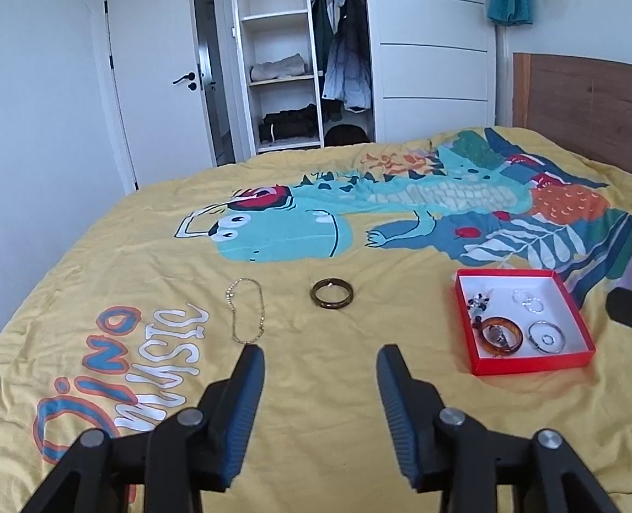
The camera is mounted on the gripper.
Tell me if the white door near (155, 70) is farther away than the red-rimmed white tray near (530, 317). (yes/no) Yes
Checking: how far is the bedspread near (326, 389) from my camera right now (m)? Approximately 0.423 m
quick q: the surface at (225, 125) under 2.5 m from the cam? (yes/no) Yes
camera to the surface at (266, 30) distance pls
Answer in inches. Approximately 70.3 in
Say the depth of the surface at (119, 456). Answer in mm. Approximately 64 mm
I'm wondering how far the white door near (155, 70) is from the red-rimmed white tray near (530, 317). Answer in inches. Approximately 89.8 in
